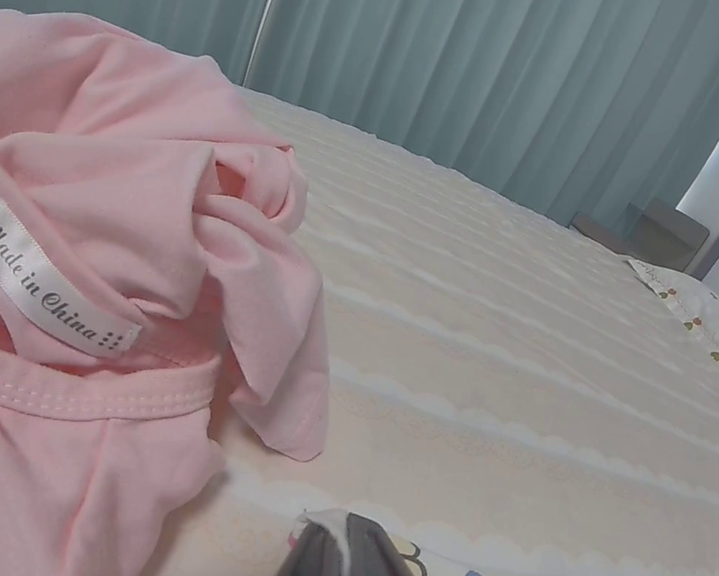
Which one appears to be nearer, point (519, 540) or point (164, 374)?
point (164, 374)

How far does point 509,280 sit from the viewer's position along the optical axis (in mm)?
420

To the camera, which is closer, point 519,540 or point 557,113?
point 519,540

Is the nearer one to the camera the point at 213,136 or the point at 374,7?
the point at 213,136

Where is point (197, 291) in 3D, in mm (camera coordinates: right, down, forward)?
(-41, 0, 91)

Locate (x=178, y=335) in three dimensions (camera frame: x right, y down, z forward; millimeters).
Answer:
(-50, 13, 99)

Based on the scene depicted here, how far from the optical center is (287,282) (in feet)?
0.364

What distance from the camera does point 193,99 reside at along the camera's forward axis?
0.430ft

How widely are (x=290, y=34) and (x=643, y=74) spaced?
1205 millimetres

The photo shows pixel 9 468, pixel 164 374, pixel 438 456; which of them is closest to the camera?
pixel 9 468

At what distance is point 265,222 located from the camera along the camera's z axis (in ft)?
0.373

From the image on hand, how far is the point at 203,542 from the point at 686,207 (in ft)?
5.829

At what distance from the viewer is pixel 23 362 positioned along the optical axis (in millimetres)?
69

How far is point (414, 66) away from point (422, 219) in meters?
0.882

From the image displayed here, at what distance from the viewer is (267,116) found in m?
0.694

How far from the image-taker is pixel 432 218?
19.89 inches

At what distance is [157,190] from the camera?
0.276ft

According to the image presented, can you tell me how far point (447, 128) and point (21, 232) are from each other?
1295 mm

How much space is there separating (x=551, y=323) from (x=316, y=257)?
247 mm

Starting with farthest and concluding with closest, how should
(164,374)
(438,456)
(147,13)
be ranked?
1. (147,13)
2. (438,456)
3. (164,374)

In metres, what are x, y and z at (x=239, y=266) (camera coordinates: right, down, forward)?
(-0.030, -0.006, 0.093)

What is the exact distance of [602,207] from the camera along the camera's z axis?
1357 mm

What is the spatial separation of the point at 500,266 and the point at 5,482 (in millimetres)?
473
